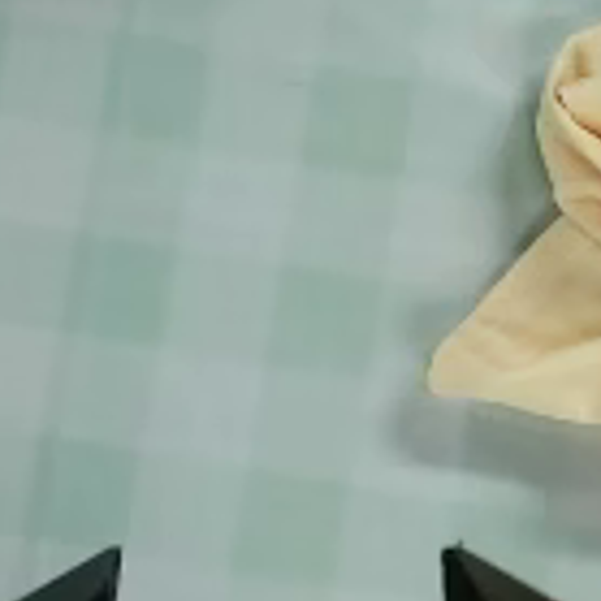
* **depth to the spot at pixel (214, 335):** 38.1 cm
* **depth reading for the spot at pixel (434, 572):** 36.6 cm
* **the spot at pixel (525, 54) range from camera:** 40.3 cm
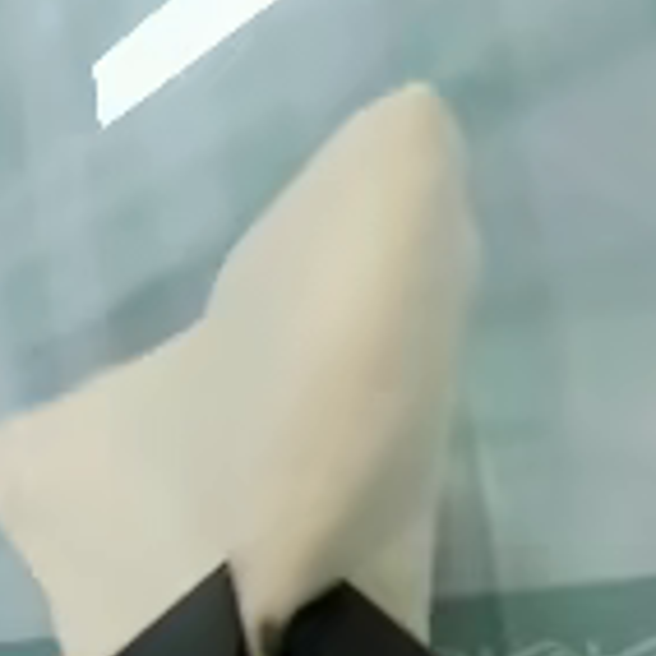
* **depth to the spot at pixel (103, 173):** 40.3 cm
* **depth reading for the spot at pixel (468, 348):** 28.9 cm
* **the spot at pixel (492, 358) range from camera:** 28.4 cm
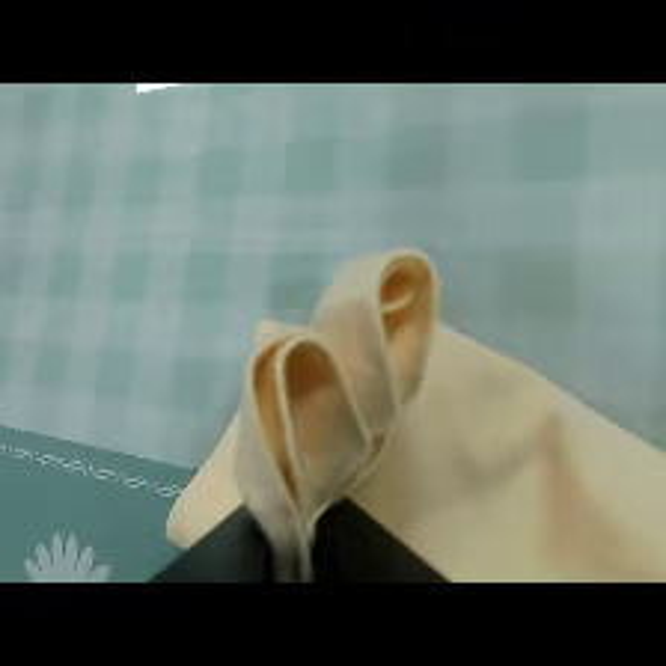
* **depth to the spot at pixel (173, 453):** 49.8 cm
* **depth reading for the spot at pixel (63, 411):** 57.1 cm
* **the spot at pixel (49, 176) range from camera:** 62.8 cm
